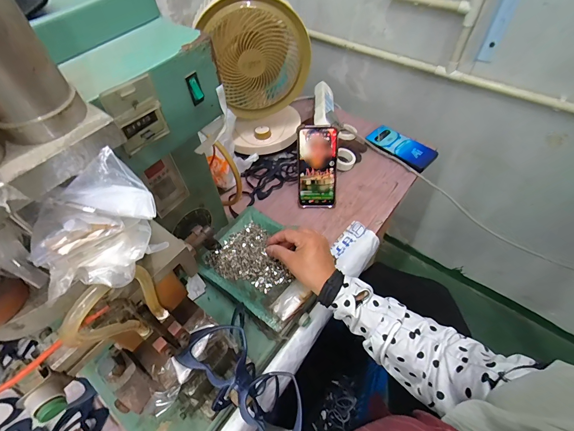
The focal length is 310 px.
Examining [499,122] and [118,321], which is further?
[499,122]

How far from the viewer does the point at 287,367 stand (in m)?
0.476

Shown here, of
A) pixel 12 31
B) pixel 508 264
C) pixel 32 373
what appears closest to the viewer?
pixel 12 31

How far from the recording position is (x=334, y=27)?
3.020ft

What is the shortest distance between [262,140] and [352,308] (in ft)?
1.471

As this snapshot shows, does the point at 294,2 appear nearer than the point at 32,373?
No

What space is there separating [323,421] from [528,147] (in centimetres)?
93.8

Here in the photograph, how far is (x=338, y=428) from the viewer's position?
2.841 ft

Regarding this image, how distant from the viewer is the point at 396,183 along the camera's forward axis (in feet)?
2.261

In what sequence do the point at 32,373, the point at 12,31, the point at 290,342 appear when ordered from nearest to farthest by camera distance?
the point at 12,31, the point at 32,373, the point at 290,342

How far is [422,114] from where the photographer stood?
92.0cm

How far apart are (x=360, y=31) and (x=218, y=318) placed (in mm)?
862

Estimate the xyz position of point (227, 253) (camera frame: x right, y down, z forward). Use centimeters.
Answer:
(-10.1, 6.5, 52.0)

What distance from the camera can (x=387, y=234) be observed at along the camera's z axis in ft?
4.652

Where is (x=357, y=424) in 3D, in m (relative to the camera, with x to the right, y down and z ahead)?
(0.197, 0.583, 0.856)

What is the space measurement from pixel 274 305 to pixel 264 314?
0.067ft

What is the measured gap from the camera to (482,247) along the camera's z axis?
1114mm

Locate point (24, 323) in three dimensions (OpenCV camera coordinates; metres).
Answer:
(-0.160, 0.066, 0.188)

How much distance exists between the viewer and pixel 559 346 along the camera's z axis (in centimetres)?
115.8

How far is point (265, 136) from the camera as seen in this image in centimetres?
72.5

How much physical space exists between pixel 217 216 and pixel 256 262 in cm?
10.3

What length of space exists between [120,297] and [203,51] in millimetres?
227

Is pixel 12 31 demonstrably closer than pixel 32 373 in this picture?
Yes
